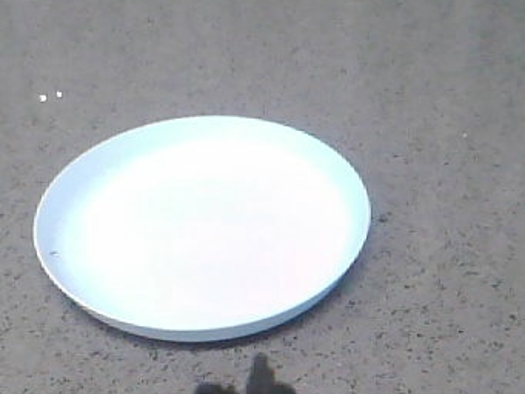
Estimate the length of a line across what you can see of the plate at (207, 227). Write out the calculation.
Real size ≈ 18.2 cm
Opposite edges: (34, 228), (367, 228)
Size in pixels = 367 − 34 = 333 px
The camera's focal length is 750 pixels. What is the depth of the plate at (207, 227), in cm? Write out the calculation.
Distance from the camera = focal length × real size / size in pixels = 750 × 18.2 / 333 = 41.0 cm
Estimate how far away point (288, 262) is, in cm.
41.4
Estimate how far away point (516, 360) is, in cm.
35.6
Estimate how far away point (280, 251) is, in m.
0.42
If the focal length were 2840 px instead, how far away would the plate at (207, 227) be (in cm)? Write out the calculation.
Distance from the camera = focal length × real size / size in pixels = 2840 × 18.2 / 333 = 155.2 cm
